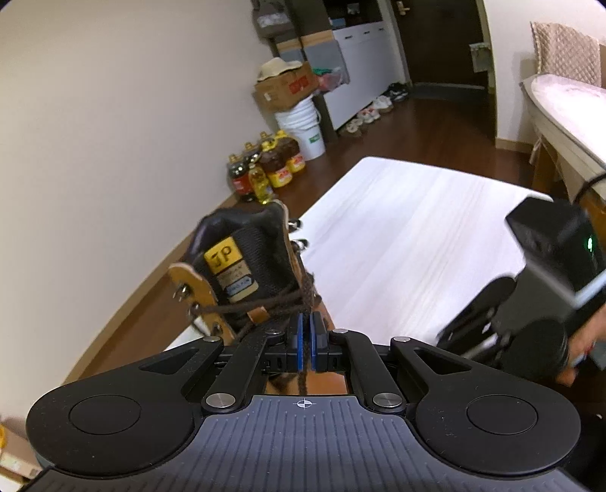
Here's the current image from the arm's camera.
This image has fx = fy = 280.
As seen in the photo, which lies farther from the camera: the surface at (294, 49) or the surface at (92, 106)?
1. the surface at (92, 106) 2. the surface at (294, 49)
2.

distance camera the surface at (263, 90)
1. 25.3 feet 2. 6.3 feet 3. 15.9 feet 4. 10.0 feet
2.

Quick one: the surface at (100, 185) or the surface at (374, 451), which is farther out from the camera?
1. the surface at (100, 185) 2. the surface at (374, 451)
1.

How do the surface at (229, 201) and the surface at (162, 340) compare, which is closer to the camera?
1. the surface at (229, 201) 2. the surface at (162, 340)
2.

